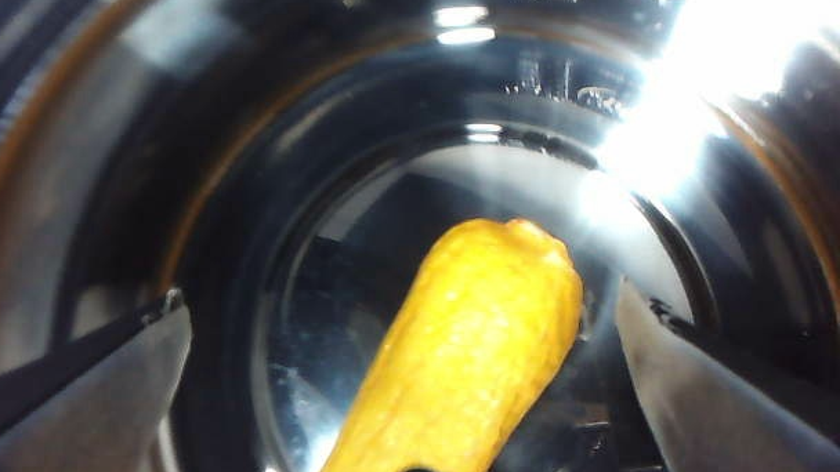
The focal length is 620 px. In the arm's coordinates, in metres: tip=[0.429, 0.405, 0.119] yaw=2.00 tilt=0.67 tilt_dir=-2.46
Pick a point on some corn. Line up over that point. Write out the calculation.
Corn: pixel (462, 365)
Where the gripper would land: (419, 313)
Error right in the image ~ 0.010 m
Error up in the image ~ -0.011 m
Image right, in the arm's axes = (cos(yaw), sin(yaw)) = (cos(2.00), sin(2.00)) = (-0.416, 0.909)
Image up, in the arm's axes = (-sin(yaw), cos(yaw)) = (-0.909, -0.416)
Move = error right * image right + error up * image up = 0.010 * (-0.416, 0.909) + (-0.011) * (-0.909, -0.416) = (0.006, 0.014) m
Target = tip + move = (0.429, 0.405) + (0.006, 0.014) = (0.435, 0.419) m
Length of the move = sqrt(0.006**2 + 0.014**2) = 0.015 m
Lined up to begin with (within 0.02 m)? 0.015 < 0.02, so yes
